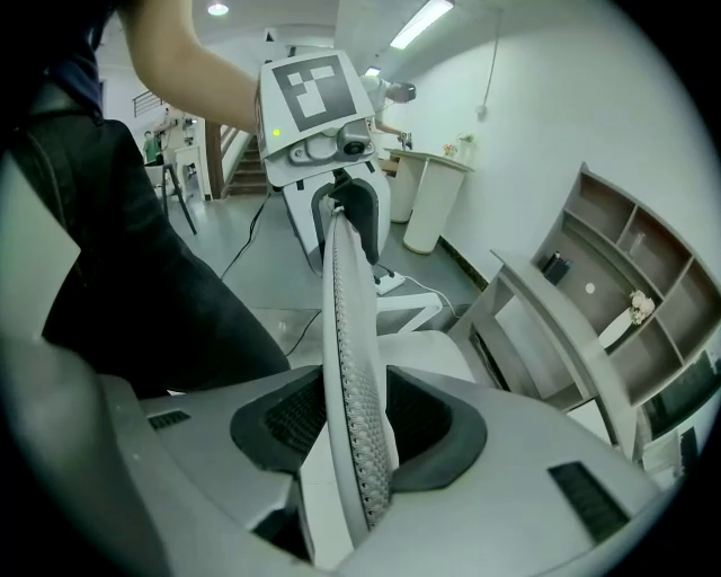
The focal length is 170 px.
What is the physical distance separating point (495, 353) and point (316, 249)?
104.8 centimetres

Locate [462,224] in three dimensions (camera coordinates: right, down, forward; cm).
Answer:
(86.7, -52.7, 128.8)

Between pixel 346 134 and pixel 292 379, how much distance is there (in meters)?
0.168

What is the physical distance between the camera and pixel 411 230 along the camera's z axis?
1.318 metres

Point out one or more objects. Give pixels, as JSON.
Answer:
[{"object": "backrest", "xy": [355, 428]}]

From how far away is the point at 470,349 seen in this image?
1.065 metres

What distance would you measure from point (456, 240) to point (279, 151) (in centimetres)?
158.4

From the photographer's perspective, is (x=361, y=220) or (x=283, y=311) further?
(x=283, y=311)

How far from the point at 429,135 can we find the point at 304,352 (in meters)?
2.488

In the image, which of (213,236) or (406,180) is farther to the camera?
(406,180)

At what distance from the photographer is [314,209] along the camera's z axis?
14.4cm

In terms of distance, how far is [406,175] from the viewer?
1.454 m

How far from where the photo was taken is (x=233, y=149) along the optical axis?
65.87 inches

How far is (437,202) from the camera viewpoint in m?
1.104

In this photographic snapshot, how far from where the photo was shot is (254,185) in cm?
183.0

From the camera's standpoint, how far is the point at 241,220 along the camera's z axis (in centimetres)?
134.4

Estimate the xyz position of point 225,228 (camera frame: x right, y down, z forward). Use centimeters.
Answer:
(-118.8, -50.8, 121.3)

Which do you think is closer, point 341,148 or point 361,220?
point 341,148
